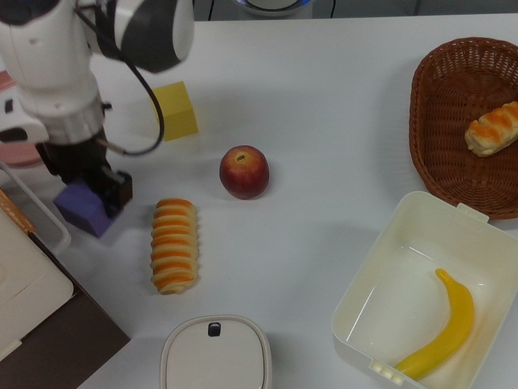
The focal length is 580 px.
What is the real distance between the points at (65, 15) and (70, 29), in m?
0.015
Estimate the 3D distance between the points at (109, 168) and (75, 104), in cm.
13.2
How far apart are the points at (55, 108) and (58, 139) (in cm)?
5.0
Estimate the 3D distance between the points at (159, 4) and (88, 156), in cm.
21.4
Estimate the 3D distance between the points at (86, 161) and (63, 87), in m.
0.128
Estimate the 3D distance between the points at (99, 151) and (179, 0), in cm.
21.8
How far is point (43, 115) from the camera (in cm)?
64.5
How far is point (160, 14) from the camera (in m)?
0.622
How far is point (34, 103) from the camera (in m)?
0.634
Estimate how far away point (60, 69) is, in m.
0.598
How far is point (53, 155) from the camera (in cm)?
71.6
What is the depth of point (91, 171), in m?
0.758
